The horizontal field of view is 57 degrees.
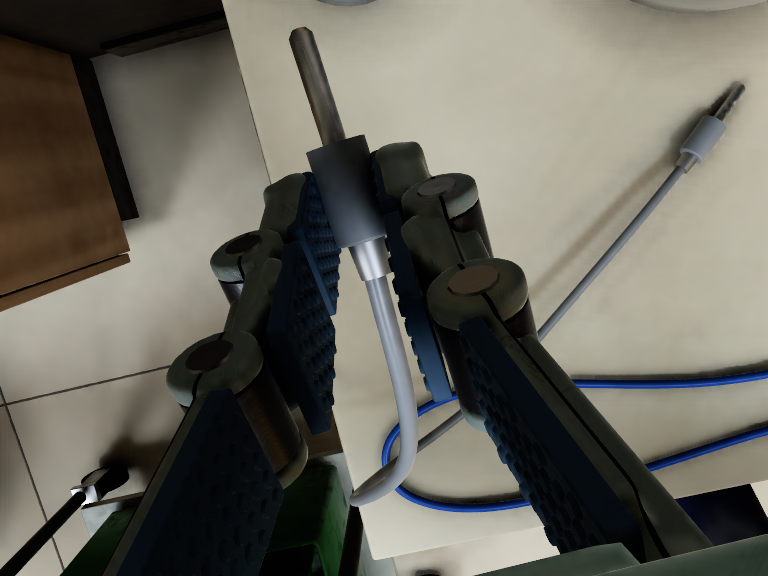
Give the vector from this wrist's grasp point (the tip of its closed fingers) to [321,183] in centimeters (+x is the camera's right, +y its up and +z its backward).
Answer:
(-0.9, 1.4, -1.1)

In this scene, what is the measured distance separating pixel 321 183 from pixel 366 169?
0.47 inches

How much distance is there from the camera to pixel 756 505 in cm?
73.1

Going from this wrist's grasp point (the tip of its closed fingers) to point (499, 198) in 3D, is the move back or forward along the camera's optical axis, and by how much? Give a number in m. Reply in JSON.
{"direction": "forward", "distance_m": 0.301}

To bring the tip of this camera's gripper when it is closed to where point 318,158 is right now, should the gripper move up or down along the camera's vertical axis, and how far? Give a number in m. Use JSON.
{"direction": "up", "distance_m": 0.020}

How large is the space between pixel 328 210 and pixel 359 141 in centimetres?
1.9

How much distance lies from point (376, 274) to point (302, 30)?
2.51 inches

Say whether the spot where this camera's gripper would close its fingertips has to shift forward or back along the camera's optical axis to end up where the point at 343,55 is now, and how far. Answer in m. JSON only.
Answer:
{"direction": "forward", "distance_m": 0.288}

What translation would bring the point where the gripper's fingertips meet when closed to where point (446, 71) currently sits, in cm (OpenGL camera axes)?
(4.7, 12.7, -28.7)

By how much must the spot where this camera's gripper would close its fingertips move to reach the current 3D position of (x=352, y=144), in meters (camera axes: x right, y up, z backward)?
(-0.001, 0.023, -0.007)

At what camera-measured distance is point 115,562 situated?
84mm

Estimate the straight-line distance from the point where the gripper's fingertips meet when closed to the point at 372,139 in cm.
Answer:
30.9

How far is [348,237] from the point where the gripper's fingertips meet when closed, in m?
0.01

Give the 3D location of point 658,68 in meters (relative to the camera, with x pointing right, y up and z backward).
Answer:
(0.175, 0.140, -0.452)

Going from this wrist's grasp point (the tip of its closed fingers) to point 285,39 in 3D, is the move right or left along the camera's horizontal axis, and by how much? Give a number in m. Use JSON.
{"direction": "left", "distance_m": 0.057}

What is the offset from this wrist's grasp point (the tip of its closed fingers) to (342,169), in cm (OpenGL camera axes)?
(-0.4, 1.7, -0.7)

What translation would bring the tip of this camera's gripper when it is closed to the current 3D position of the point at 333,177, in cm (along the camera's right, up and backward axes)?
(-0.6, 1.5, -0.8)

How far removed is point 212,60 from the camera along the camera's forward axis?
119.7 cm

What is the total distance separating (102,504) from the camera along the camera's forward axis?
1.21 meters

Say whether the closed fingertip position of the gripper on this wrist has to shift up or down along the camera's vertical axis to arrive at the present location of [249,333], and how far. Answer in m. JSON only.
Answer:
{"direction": "down", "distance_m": 0.020}
